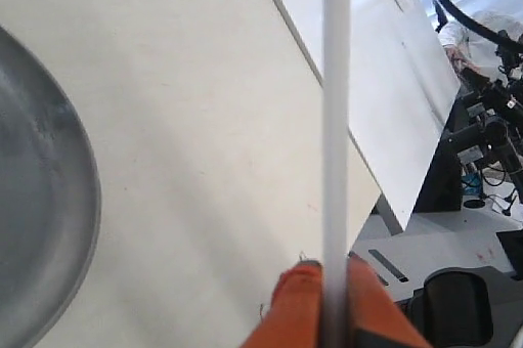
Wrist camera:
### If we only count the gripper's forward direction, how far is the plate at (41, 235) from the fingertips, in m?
0.177

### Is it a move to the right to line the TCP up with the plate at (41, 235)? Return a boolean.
false

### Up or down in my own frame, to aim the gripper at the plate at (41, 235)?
down

